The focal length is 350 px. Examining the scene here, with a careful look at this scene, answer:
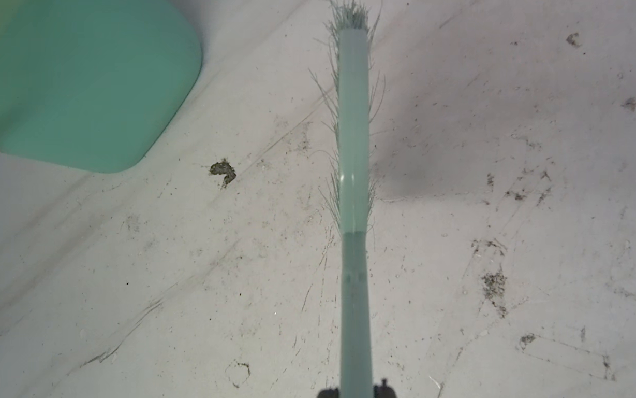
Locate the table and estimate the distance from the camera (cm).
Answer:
(616,228), 19.8 cm

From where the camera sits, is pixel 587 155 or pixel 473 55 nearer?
pixel 587 155

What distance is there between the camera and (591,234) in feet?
0.667

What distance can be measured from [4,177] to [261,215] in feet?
1.377

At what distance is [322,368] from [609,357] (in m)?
0.188

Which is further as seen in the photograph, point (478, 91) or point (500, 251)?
point (478, 91)

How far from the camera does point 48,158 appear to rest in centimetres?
33.8

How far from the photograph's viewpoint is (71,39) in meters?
0.279

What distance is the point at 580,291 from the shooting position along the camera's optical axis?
0.200 metres

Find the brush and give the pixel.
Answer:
[354, 121]

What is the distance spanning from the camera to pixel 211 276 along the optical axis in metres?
0.329

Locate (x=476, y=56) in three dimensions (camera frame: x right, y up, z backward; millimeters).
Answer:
(121, 101, -256)

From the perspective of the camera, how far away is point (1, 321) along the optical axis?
45.8 centimetres

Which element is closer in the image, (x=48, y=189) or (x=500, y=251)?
(x=500, y=251)

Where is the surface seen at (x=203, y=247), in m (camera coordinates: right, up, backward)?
(-0.105, -0.043, -0.340)

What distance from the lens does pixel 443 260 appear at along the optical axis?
0.241 metres

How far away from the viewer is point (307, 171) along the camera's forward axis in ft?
0.999

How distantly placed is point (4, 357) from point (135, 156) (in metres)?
0.282

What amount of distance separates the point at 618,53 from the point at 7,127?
0.437m
